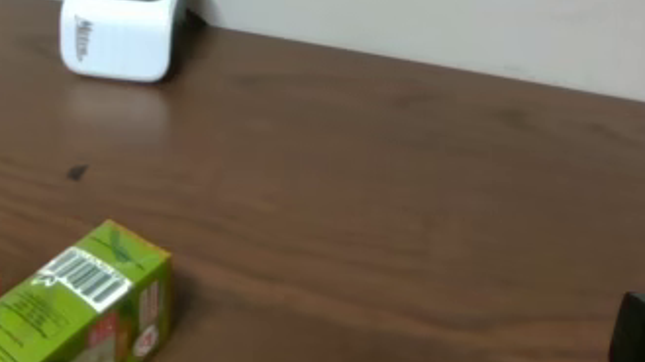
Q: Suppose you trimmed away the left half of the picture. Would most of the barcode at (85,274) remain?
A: No.
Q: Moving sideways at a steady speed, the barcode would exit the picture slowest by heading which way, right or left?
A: Right.
